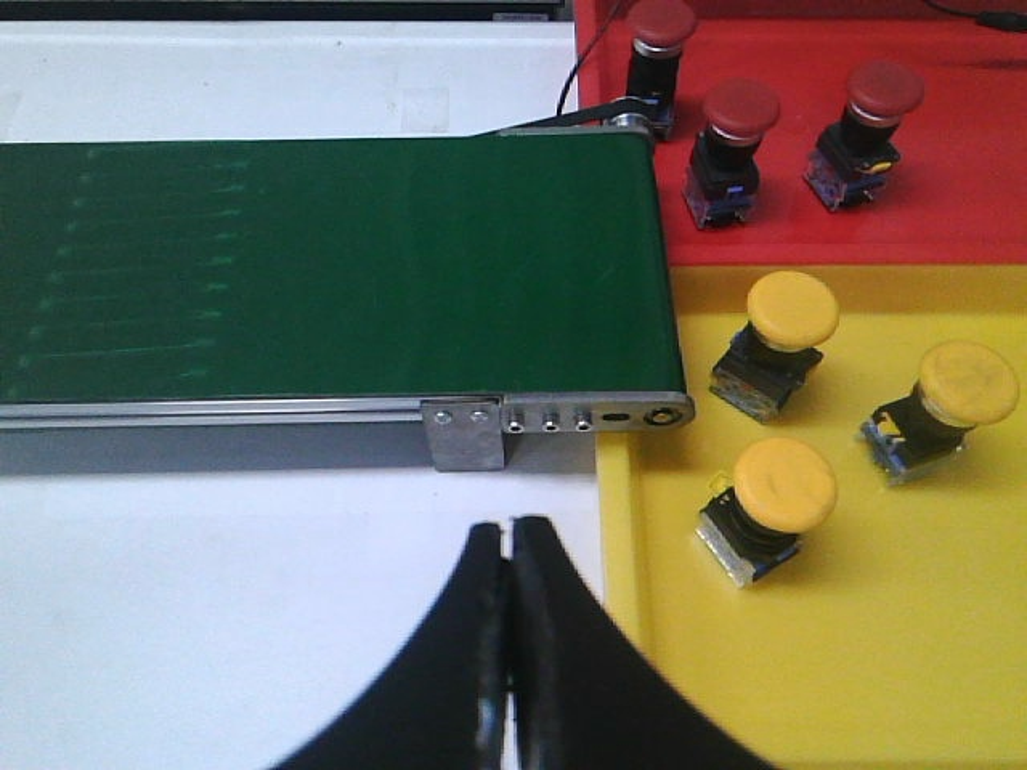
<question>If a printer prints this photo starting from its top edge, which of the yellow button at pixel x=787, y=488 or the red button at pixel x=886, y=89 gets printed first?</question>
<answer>the red button</answer>
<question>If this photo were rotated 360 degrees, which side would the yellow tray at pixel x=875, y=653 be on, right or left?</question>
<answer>right</answer>
